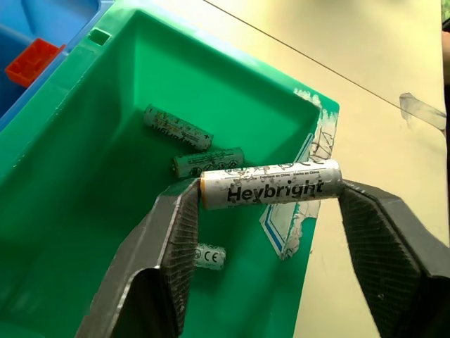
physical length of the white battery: 49mm.
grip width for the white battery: 14mm.
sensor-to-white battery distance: 98mm.
